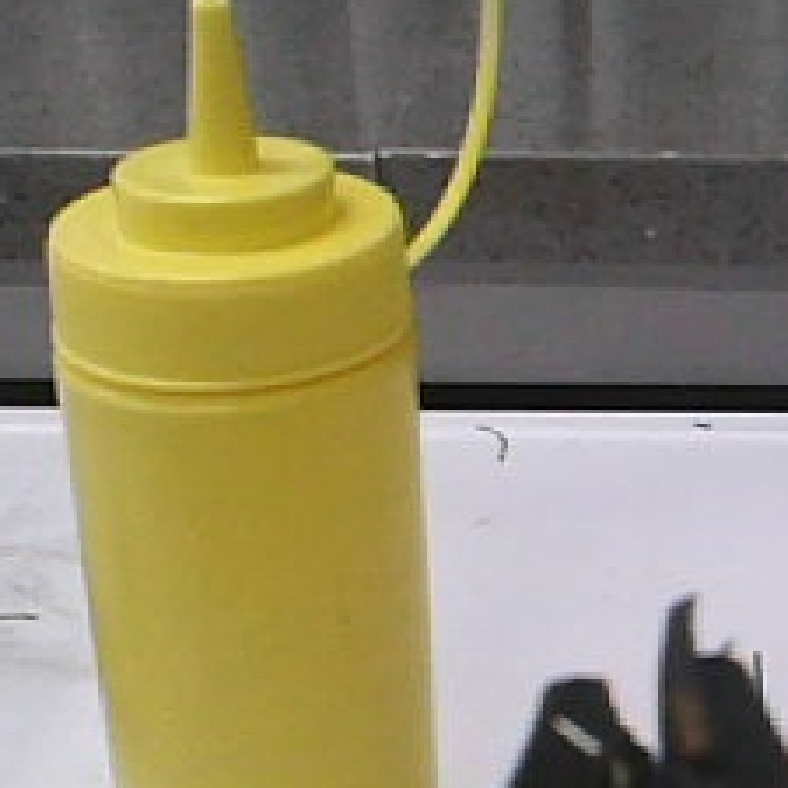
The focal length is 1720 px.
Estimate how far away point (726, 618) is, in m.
0.480
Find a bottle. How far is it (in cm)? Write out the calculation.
Pixel: (229, 285)
Edges: (83, 529), (423, 511)
Size in pixels = sqrt((423 - 83)^2 + (529 - 511)^2) = 340 px
True size ≈ 5.9 cm
Depth = focal length * true size / size in pixels = 1720 * 5.9 / 340 = 29.8 cm
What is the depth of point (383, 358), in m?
0.298
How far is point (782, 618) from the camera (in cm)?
48.0
